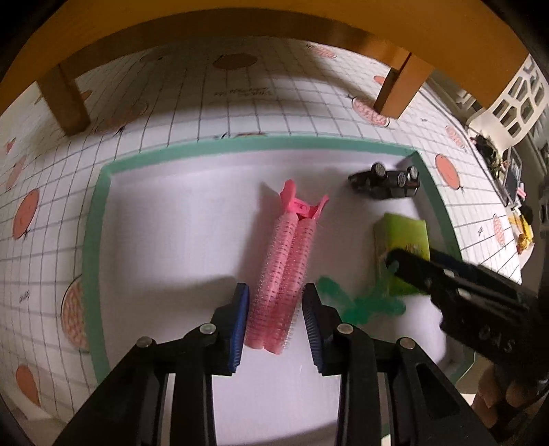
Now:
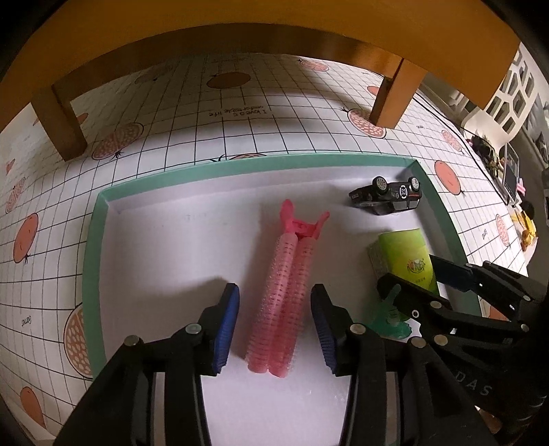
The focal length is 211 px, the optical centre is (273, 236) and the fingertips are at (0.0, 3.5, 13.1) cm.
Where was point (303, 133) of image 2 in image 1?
[306, 116]
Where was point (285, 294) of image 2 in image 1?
[283, 272]
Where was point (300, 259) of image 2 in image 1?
[300, 239]
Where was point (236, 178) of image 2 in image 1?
[239, 156]
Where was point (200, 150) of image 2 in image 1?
[204, 128]
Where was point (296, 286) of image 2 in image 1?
[295, 264]
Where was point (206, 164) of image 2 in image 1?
[209, 141]
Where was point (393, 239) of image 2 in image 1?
[391, 226]
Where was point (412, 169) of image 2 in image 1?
[412, 159]
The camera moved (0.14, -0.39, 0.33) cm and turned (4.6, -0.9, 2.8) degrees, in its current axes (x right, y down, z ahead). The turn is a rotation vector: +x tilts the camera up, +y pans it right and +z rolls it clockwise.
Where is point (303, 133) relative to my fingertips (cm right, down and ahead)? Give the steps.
Match in image 1: (306, 116)
Lens distortion: too large to triangulate
Estimated depth ≈ 20.8 cm
Right of the camera ≈ 3.2 cm
Down from the camera ≈ -11.1 cm
Offset = (right, down, depth) - fingertips = (3.2, -11.1, 20.8) - (0.0, 3.5, 13.1) = (3.2, -14.6, 7.7) cm
Between the fingers? no
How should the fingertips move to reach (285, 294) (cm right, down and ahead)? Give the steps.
Match in image 1: (283, 272)
Lens distortion: small
Without the rotation = (283, 272) rotated by (-4.6, 0.9, -2.8) degrees = (289, 289)
Shift in y = 289 - 294 = -5 px, too small to triangulate
Estimated depth ≈ 12.0 cm
Right of the camera = (x - centre x) × depth / focal length = (285 - 273) × 12.0 / 211 = 0.7 cm
Down from the camera = (y - centre y) × depth / focal length = (294 - 236) × 12.0 / 211 = 3.3 cm
Offset = (right, down, depth) - fingertips = (0.7, 3.3, 12.0) - (0.0, 3.5, 13.1) = (0.7, -0.2, -1.1) cm
Between the fingers? yes
